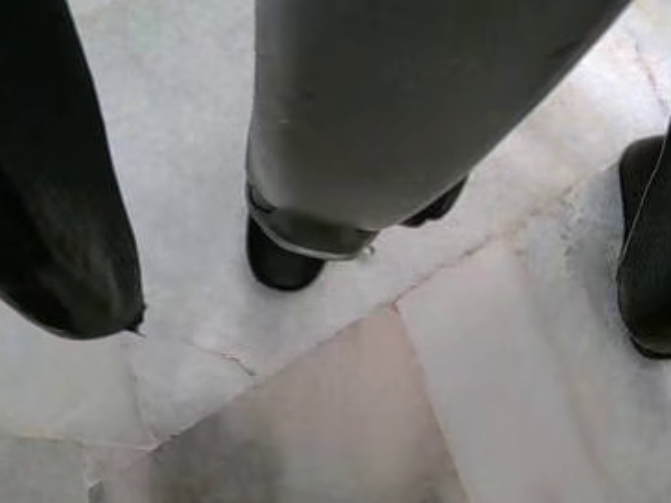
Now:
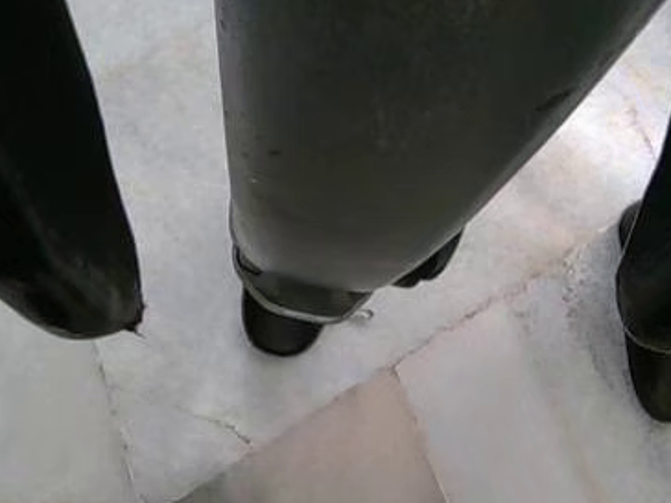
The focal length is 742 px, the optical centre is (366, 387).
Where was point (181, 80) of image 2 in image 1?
[184, 10]
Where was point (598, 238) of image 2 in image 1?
[598, 177]
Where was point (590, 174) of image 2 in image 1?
[593, 111]
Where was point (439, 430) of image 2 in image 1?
[437, 364]
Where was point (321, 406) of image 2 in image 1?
[323, 340]
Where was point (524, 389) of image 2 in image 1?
[520, 326]
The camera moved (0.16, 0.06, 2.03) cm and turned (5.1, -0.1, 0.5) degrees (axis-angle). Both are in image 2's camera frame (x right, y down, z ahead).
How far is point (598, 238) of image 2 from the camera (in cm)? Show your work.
In image 1: (598, 177)
Lens distortion: small
With the camera's turn undone = (598, 177) rotated by (-5.1, 0.1, -0.5) degrees = (593, 245)
Shift in y = 245 − 238 = 7 px, too small to triangulate
Depth by eye ≈ 65.6 cm
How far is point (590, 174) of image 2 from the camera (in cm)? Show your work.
In image 1: (593, 111)
Lens distortion: small
With the camera's turn undone = (593, 111) rotated by (-5.1, 0.1, -0.5) degrees = (586, 182)
Shift in y = 182 − 174 = 8 px, too small to triangulate
Depth by eye ≈ 66.0 cm
